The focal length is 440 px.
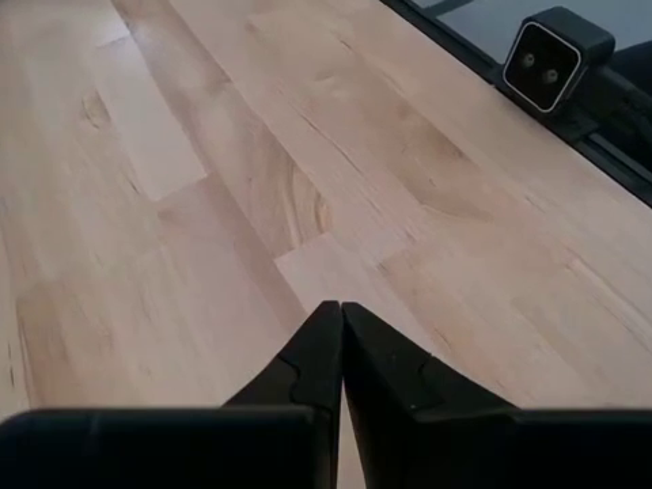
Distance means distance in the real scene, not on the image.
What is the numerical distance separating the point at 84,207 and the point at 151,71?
0.449 ft

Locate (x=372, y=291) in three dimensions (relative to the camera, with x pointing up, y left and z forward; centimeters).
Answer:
(-2.5, -2.5, 23.7)

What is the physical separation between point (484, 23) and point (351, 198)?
20.0 cm

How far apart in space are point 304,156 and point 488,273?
0.440 feet

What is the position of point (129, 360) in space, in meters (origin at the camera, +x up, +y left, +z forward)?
(-0.060, 0.102, 0.222)

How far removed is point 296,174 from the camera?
0.282 metres

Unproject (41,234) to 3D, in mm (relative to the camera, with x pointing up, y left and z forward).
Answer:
(7, 180, 268)

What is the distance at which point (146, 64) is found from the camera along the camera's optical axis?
0.353m

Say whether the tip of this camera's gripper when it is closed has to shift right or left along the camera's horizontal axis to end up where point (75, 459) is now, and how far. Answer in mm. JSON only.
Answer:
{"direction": "left", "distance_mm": 24}

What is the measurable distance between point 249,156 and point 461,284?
6.17 inches

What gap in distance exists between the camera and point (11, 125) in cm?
32.4

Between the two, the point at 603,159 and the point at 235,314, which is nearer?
the point at 235,314

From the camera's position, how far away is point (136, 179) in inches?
11.29

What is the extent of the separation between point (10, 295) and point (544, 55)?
34.5 cm

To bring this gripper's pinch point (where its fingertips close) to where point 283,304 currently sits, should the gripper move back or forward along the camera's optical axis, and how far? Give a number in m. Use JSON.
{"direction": "forward", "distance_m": 0.125}

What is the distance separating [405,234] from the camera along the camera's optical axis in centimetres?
25.4

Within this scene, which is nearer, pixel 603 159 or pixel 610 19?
pixel 603 159

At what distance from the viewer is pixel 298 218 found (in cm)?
26.4

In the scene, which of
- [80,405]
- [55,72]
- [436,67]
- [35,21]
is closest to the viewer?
[80,405]

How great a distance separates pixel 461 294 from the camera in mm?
234

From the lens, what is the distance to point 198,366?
0.717 ft

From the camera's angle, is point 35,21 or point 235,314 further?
point 35,21

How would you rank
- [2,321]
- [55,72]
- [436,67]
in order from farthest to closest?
1. [55,72]
2. [436,67]
3. [2,321]

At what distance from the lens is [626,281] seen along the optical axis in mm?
234

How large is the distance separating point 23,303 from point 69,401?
0.233 feet

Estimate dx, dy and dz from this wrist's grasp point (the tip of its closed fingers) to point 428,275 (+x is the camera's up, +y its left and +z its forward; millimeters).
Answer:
(4, -51, 130)

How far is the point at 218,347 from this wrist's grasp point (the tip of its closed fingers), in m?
0.133
